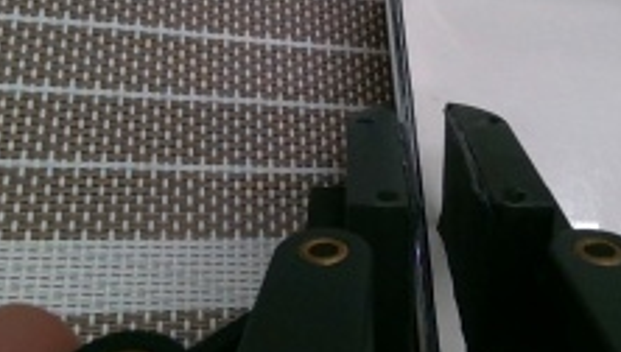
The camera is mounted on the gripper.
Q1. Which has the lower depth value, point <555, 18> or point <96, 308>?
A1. point <96, 308>

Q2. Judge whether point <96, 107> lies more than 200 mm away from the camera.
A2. no

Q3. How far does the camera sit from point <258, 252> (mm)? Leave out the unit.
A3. 107

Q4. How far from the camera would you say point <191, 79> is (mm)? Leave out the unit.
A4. 113

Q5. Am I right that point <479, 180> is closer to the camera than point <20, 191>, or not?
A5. yes

